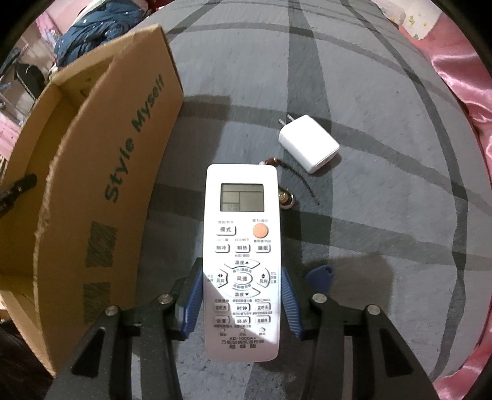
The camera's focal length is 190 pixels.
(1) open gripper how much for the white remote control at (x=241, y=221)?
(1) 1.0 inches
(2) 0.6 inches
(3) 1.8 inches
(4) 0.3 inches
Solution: (3) 1.8 inches
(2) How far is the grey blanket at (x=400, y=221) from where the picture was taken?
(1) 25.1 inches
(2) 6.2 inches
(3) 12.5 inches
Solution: (2) 6.2 inches
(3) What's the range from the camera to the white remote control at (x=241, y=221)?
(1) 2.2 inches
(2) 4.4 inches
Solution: (2) 4.4 inches
